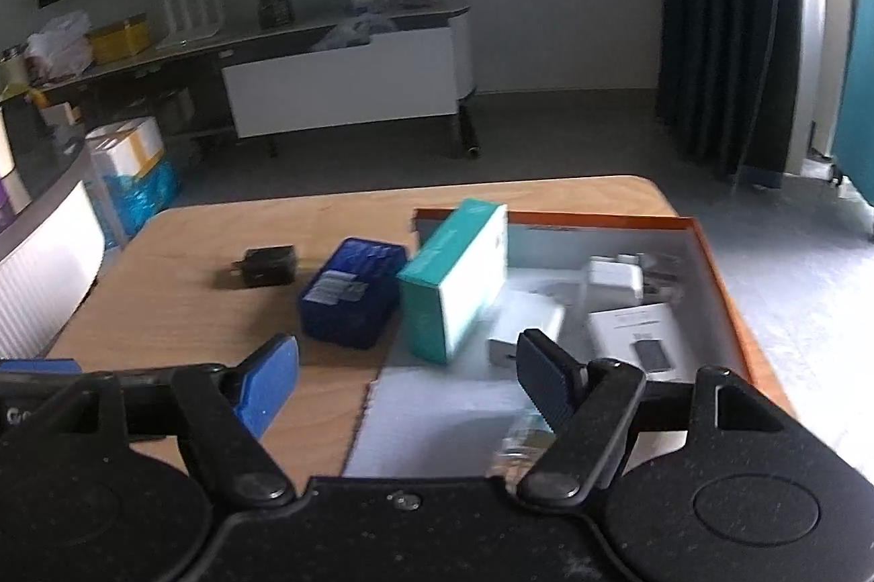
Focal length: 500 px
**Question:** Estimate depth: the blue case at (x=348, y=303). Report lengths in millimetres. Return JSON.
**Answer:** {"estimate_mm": 336}

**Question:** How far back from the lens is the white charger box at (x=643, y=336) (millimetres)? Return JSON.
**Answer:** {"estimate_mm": 276}

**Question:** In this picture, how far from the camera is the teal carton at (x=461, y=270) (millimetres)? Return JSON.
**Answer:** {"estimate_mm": 297}

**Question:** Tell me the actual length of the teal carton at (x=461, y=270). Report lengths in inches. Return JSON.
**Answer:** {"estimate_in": 4.4}

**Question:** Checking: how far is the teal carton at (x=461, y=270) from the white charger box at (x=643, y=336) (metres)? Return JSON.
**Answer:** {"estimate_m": 0.121}

